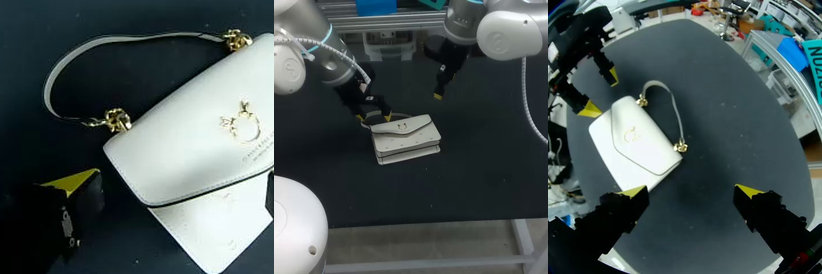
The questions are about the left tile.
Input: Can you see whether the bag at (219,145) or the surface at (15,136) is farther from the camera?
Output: the surface at (15,136)
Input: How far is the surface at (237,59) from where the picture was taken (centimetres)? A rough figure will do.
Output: about 19 centimetres
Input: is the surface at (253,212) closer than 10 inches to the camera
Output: yep
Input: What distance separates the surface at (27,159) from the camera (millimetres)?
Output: about 209 millimetres
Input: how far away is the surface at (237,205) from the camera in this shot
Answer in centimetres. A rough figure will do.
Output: about 17 centimetres
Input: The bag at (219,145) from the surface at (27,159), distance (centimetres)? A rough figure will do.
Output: about 17 centimetres
